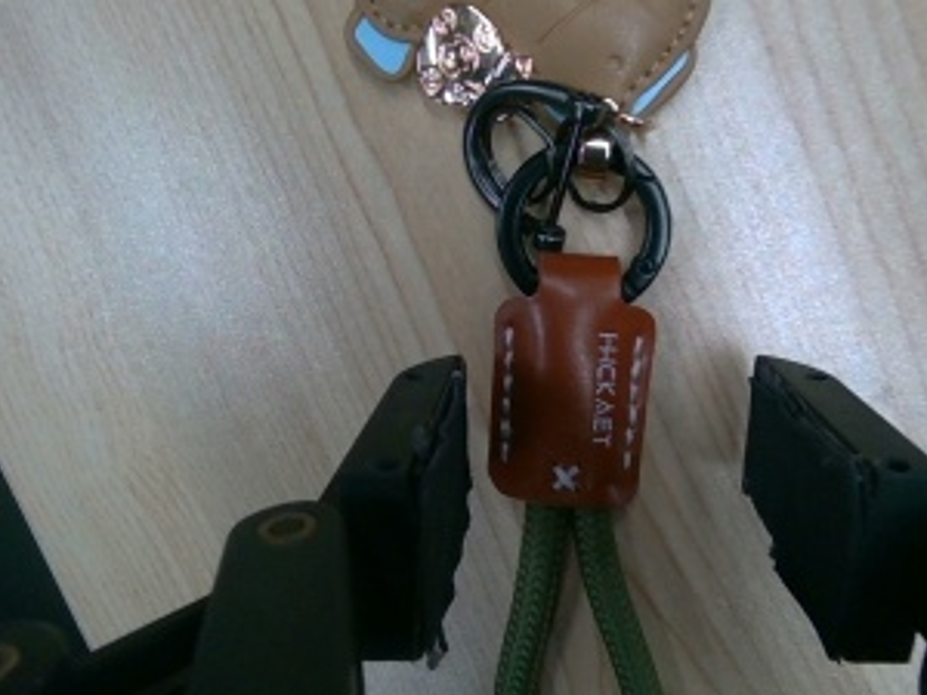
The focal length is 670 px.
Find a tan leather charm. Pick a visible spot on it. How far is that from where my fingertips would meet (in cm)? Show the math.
Where the fingertips would meet: pixel (605, 409), depth ≈ 11.2 cm
Tan leather charm: pixel (573, 335), depth ≈ 10.4 cm
Forward = object depth − fingertip depth = 10.4 − 11.2 = -0.8 cm
Right of the fingertips ≈ -0.6 cm
Down from the fingertips ≈ -1.2 cm
Distance = √(forward² + right² + down²) = √((-0.8)² + (-0.6)² + (-1.2)²) = 1.6 cm
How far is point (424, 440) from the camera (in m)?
0.076
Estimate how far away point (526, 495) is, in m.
0.108
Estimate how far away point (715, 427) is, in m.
0.116
